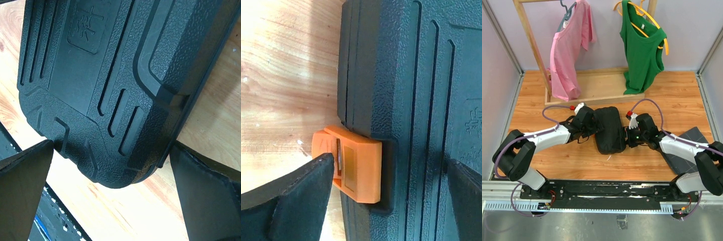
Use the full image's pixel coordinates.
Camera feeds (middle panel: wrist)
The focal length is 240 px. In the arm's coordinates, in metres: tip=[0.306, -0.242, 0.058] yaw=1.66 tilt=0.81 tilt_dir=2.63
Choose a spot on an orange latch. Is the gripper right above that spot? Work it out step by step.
Orange latch: pixel (352, 170)
Spot straight below the gripper: (389, 162)
Offset right in the image ~ -0.026 m
Offset up in the image ~ 0.001 m
Image right, in the arm's axes = (cos(yaw), sin(yaw)) = (cos(1.66), sin(1.66)) = (-0.089, 0.996)
Image up, in the arm's axes = (-sin(yaw), cos(yaw)) = (-0.996, -0.089)
Move = offset right * image right + offset up * image up = -0.026 * (-0.089, 0.996) + 0.001 * (-0.996, -0.089) = (0.001, -0.026) m
Goal = tip + move = (0.306, -0.242) + (0.001, -0.026) = (0.307, -0.268) m
Length of the move = sqrt(0.001**2 + (-0.026)**2) = 0.026 m
Lined up (within 0.02 m)? 0.026 >= 0.02, so no
